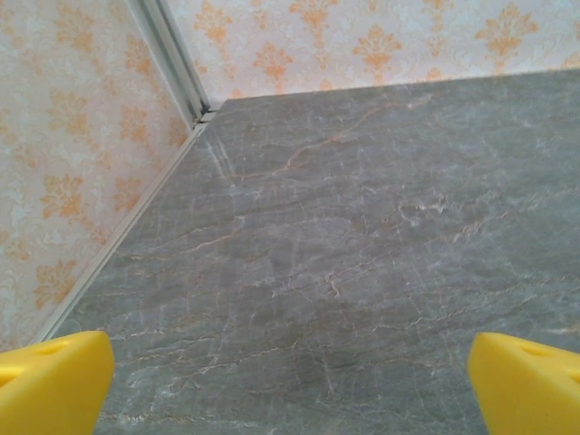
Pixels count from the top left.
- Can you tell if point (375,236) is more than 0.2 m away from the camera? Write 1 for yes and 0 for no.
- 1
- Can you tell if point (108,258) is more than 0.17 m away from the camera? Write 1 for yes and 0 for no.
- 1
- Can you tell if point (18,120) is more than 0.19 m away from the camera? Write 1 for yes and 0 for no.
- 1
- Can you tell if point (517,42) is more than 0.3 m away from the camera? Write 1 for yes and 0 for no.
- 1
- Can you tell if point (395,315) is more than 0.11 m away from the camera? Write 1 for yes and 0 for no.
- 1
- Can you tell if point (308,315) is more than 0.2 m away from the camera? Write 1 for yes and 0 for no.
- 1
